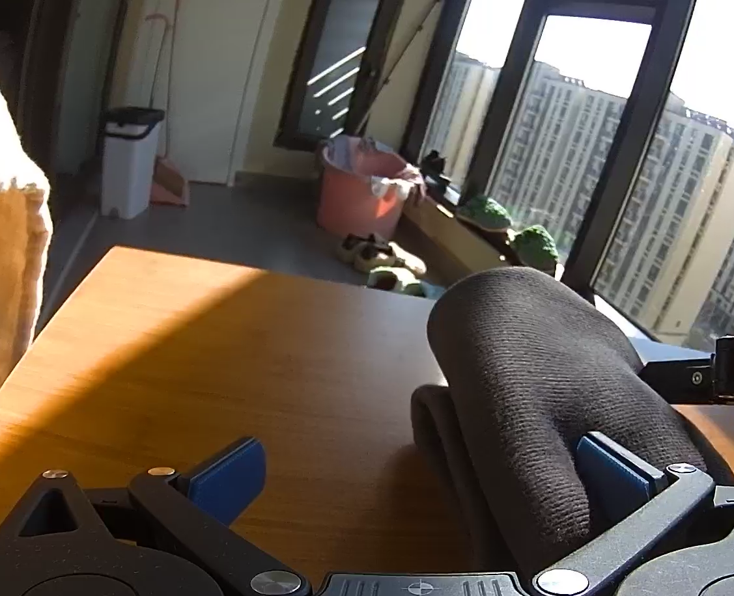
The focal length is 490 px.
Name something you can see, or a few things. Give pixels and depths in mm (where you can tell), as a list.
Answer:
- dark knit garment (538,389)
- desk (189,350): 223 mm

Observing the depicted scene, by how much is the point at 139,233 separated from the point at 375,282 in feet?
3.019

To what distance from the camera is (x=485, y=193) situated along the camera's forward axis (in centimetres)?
195.7

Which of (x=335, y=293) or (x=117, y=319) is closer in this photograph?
(x=117, y=319)

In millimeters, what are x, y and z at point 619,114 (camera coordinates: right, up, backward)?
(777, 594, -1309)

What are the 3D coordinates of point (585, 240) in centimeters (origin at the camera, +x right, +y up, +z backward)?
(65.1, 18.1, -135.6)

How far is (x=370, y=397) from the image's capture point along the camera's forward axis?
0.226 metres

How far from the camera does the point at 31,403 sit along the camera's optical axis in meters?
0.164

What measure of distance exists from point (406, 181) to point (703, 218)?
1265 mm

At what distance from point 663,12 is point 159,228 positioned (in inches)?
74.64

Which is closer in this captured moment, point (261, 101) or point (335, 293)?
point (335, 293)

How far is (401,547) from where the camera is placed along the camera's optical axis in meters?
0.156

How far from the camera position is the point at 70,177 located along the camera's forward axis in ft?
6.084

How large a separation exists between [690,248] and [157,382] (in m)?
1.326

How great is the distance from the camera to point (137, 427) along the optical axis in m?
0.173

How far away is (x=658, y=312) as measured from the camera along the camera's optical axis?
119.1 centimetres

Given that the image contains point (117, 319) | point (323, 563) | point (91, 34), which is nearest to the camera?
point (323, 563)

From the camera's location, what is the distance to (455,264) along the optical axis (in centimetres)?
189.0
